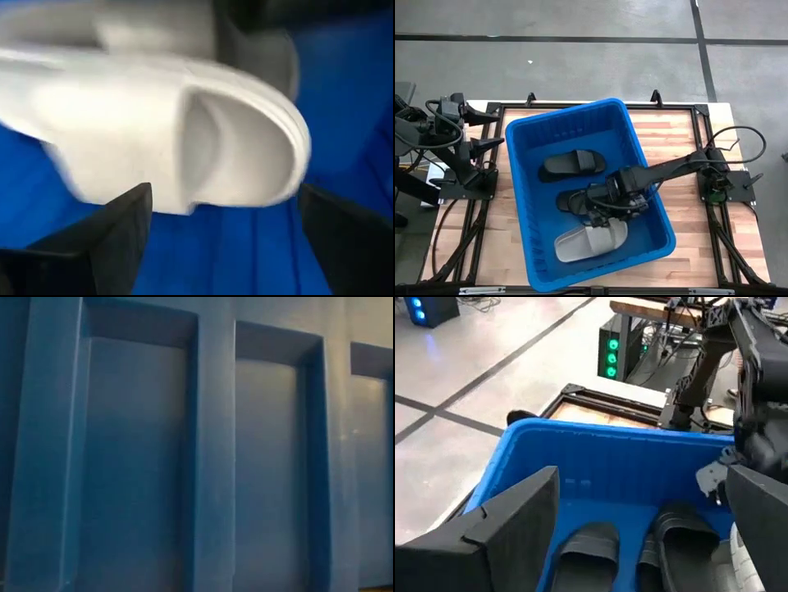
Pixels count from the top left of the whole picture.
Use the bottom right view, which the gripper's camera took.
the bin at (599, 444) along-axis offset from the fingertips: 40.5 cm
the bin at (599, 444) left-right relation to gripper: left
